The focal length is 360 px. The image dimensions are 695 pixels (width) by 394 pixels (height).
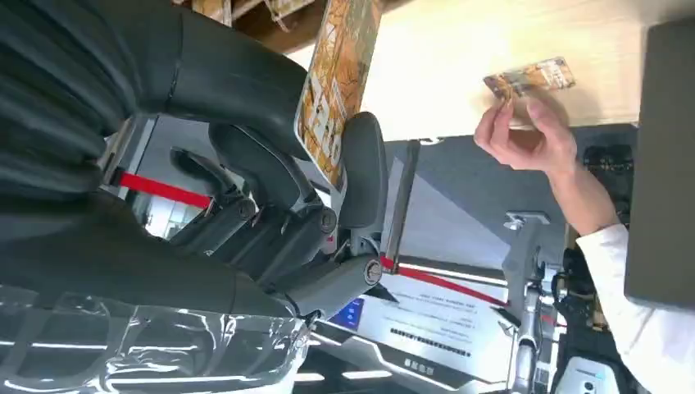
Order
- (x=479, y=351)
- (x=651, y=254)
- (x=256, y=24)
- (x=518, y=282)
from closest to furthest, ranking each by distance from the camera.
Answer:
(x=651, y=254) → (x=256, y=24) → (x=518, y=282) → (x=479, y=351)

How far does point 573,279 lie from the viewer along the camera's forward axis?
1743 millimetres

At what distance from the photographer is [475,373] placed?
624.8 centimetres

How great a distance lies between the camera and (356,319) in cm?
770.5

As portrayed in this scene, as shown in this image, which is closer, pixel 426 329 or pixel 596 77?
pixel 596 77

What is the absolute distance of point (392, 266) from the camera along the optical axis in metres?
1.903

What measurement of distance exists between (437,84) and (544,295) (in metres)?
1.756

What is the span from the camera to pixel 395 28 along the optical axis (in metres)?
0.372

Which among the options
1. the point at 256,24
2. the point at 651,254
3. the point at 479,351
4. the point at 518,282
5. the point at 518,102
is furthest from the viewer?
the point at 479,351

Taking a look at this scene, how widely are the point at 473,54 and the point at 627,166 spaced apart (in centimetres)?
192.3

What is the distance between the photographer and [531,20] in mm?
325

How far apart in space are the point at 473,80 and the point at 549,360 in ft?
6.057

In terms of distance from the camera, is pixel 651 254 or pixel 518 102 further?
pixel 518 102

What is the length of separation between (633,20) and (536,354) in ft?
6.066

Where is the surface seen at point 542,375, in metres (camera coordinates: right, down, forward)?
(0.964, 0.871, 1.743)

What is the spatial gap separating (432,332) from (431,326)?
107mm

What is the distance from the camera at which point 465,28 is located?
35.2 cm

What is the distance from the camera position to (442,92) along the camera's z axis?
460 mm

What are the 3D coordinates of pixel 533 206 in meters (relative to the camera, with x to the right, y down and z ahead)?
(1.585, 0.056, 3.033)

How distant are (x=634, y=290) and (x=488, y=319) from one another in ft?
23.428

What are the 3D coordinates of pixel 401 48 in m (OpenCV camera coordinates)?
(0.059, -0.171, 0.400)

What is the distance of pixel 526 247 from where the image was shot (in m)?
3.123
